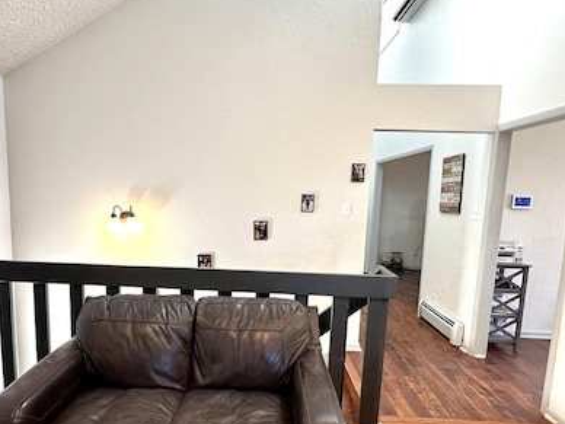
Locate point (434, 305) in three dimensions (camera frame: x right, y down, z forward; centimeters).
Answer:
(163, 103, 456)

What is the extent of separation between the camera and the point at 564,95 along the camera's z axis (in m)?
2.84

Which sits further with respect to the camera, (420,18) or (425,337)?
(420,18)

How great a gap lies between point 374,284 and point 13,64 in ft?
10.9

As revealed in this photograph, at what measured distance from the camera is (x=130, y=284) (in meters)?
2.22

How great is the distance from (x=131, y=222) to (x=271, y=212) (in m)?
1.20

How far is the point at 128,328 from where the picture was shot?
1887 mm

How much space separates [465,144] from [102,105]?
3338mm

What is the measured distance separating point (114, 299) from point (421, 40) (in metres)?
5.18

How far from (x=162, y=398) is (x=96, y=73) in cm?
279

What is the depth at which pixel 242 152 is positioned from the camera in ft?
11.5

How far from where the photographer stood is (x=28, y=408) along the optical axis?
1377 millimetres

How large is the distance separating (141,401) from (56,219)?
237 cm

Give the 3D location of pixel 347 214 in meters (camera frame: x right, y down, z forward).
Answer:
(0.54, 0.04, 3.57)

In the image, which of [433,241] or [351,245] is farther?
[433,241]

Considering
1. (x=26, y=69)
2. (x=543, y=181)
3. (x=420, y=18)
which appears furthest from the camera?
(x=420, y=18)

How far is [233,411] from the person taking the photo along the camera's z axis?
166cm

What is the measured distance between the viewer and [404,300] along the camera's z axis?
5.78 meters

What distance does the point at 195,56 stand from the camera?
3454 mm

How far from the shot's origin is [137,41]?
135 inches

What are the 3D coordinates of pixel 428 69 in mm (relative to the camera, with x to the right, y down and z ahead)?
(1735, -1700, 5316)

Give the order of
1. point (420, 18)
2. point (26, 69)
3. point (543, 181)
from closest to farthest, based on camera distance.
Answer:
point (26, 69)
point (543, 181)
point (420, 18)

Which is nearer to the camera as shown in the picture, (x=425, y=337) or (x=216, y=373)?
(x=216, y=373)
